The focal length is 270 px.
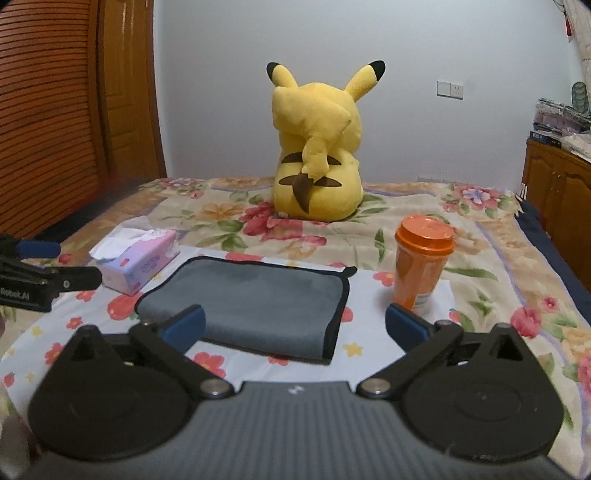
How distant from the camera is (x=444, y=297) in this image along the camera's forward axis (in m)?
0.399

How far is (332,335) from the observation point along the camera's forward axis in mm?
311

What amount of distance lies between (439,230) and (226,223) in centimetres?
52.8

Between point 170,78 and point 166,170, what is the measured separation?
2.390 feet

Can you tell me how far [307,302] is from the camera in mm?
388

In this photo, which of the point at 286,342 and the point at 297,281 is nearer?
the point at 286,342

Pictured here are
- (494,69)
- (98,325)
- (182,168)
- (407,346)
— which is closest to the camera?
(407,346)

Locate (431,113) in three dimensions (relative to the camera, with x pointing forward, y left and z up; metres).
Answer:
(1.337, -0.784, 0.757)

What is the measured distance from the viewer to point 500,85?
110.1 cm

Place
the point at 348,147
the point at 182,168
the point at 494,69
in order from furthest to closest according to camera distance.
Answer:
the point at 182,168 → the point at 494,69 → the point at 348,147

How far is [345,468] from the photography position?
0.033 meters

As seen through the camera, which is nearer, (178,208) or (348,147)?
(348,147)

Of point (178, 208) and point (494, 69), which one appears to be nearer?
point (178, 208)

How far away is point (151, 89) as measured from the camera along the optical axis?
1.536 meters

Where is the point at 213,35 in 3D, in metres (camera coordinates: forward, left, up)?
(1.351, 0.555, 1.360)

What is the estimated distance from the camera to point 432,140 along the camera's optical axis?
141.4cm

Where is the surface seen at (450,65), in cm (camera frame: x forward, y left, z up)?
(115.6, -88.6, 102.9)

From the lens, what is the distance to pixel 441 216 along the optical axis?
2.293 feet

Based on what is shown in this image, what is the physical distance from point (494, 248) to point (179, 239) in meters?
0.786

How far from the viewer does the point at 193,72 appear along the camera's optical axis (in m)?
1.504

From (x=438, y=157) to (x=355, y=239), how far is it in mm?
1221

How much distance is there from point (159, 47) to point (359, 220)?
1.957m

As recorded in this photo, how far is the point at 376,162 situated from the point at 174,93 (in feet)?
4.869
